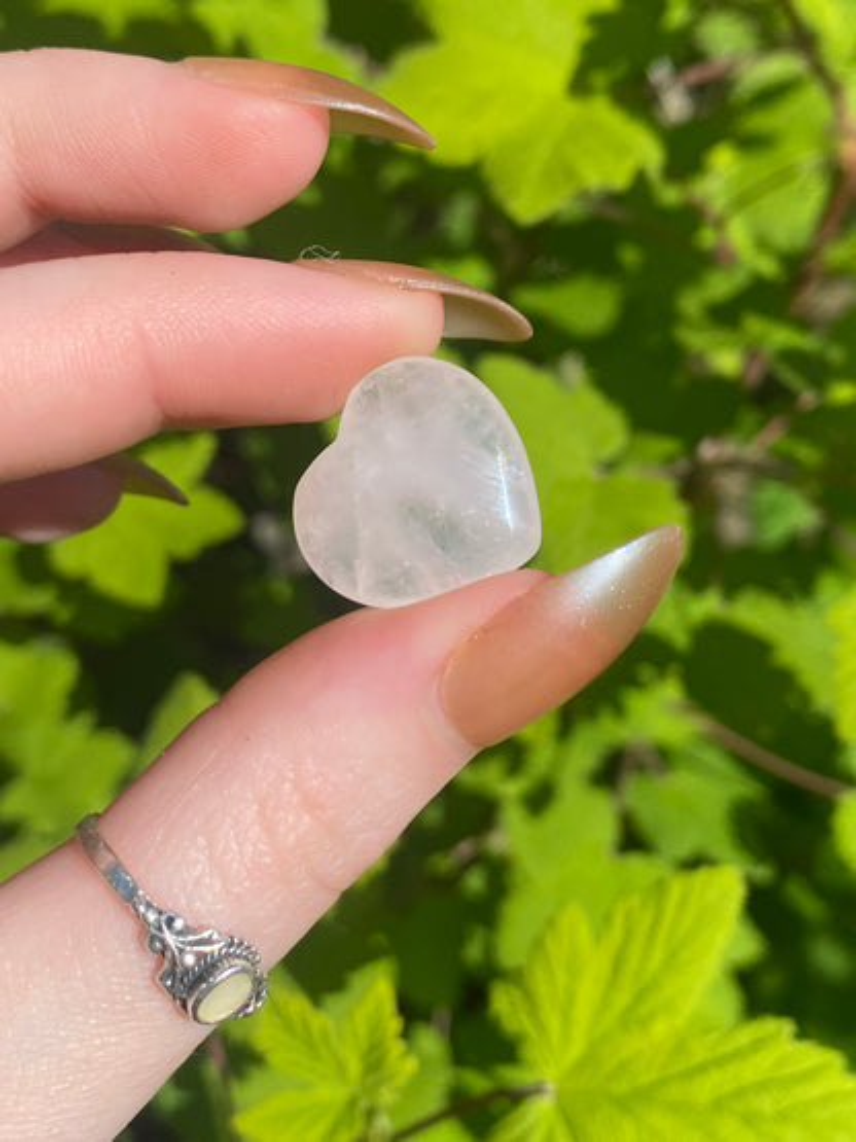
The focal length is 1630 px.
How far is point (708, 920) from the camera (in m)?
0.146
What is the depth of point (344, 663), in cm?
12.6
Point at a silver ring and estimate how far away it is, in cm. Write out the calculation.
Location: (182, 947)
Edges: (77, 828), (247, 1013)
Size in pixels = √((247 - 77)² + (1013 - 828)²) = 251 px
Real size ≈ 1.9 cm
Depth = focal length · real size / size in pixels = 1630 · 1.9 / 251 = 12.3 cm
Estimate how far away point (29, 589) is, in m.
0.203
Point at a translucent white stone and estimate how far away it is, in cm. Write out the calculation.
Location: (418, 488)
Edges: (336, 589), (492, 394)
Size in pixels = √((492 - 336)² + (589 - 394)²) = 250 px
Real size ≈ 2.1 cm
Depth = focal length · real size / size in pixels = 1630 · 2.1 / 250 = 13.7 cm
